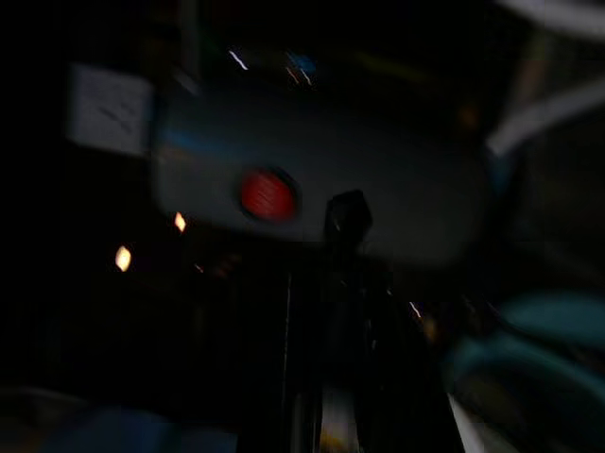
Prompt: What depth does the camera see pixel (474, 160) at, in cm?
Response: I'd estimate 31.0 cm.

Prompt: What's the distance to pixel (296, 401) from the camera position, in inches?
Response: Around 2.6 in.

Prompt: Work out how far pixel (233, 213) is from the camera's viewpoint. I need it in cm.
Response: About 28.2 cm from the camera.

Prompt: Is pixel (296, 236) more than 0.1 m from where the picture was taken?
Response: Yes.

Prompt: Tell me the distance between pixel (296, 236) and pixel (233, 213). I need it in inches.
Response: roughly 1.9 in

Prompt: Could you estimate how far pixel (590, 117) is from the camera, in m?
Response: It's 0.280 m away.

